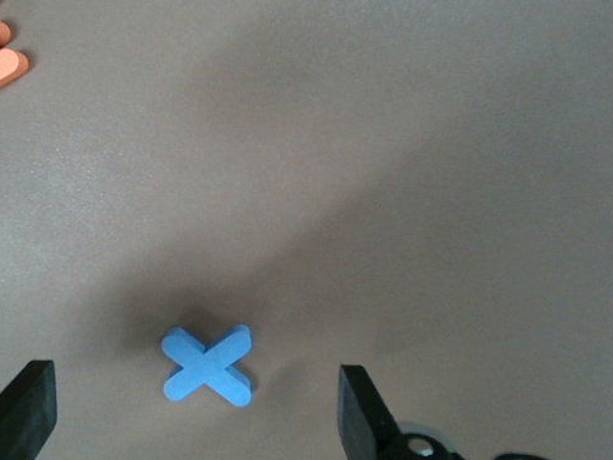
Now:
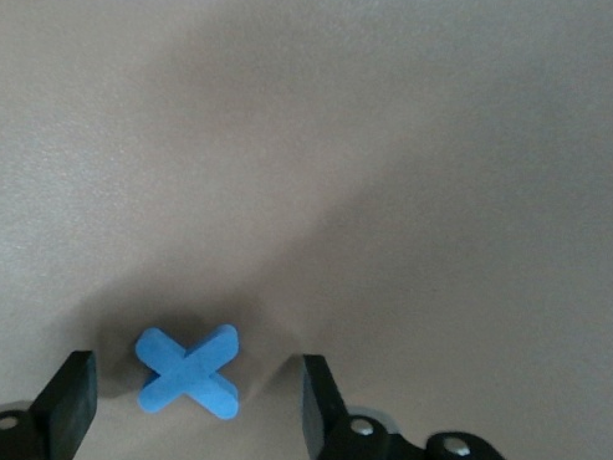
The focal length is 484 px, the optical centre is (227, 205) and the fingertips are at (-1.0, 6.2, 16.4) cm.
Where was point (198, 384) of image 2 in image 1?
[216, 376]
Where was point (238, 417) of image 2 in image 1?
[250, 404]
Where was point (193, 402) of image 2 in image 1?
[211, 391]
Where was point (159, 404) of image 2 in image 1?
[182, 393]
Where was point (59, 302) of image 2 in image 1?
[95, 305]
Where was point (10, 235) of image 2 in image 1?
[54, 247]
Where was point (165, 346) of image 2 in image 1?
[188, 343]
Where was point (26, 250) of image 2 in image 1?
[68, 260]
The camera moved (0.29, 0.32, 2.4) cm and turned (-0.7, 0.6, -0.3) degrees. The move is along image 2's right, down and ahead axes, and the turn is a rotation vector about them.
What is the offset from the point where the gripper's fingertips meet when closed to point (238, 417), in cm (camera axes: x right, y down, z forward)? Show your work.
Match in image 1: (250, 404)
Lens distortion: small
Without the rotation = (250, 404) rotated by (0.7, -0.6, 0.3) degrees = (244, 397)
Shift in y = 397 − 417 = -20 px
Pixels from centre = 397 − 205 = 192 px
Depth = (focal length × move down − pixels from centre × move ahead) ÷ shift = (484 × 0.32 − 192 × 2.4) ÷ (-20) = (154.88 − 460.8) ÷ (-20) = -305.92 ÷ (-20) = 15.3 cm
Right of the camera = (x − centre x) × depth ÷ focal length = (238 − 227) × 15.3 ÷ 484 = 0.3 cm
Down from the camera = (y − centre y) × depth ÷ focal length = (417 − 205) × 15.3 ÷ 484 = 6.7 cm
From the fingertips = (right, down, depth) − fingertips = (0.3, 6.7, 15.3) − (-1.0, 6.2, 16.4) = (1.3, 0.5, -1.1) cm
Would the fingertips close on that exact spot? yes
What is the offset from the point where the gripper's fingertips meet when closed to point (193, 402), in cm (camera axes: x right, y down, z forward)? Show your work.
Match in image 1: (211, 391)
Lens distortion: small
Without the rotation = (211, 391) rotated by (0.7, -0.6, 0.3) degrees = (205, 384)
Shift in y = 384 − 402 = -18 px
Pixels from centre = 384 − 205 = 179 px
Depth = (focal length × move down − pixels from centre × move ahead) ÷ shift = (484 × 0.32 − 179 × 2.4) ÷ (-18) = (154.88 − 429.6) ÷ (-18) = -274.72 ÷ (-18) = 15.3 cm
Right of the camera = (x − centre x) × depth ÷ focal length = (193 − 227) × 15.3 ÷ 484 = -1.1 cm
Down from the camera = (y − centre y) × depth ÷ focal length = (402 − 205) × 15.3 ÷ 484 = 6.2 cm
From the fingertips = (right, down, depth) − fingertips = (-1.1, 6.2, 15.3) − (-1.0, 6.2, 16.4) = (-0.1, 0.0, -1.1) cm
Would the fingertips close on that exact spot? yes
